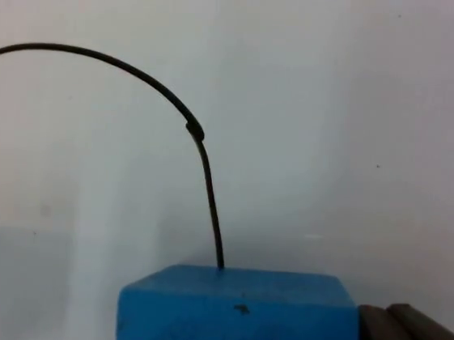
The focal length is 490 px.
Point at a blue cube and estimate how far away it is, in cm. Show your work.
Pixel: (199, 327)
Opposite edges: (117, 327), (358, 327)
Size in the image = 358 − 117 = 241 px
Physical size ≈ 5.0 cm
Distance from the camera = focal length × physical size ÷ size in the image = 490 × 5.0 ÷ 241 = 10.2 cm
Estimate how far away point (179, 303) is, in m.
0.105
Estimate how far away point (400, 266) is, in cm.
14.8
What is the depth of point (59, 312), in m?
0.167
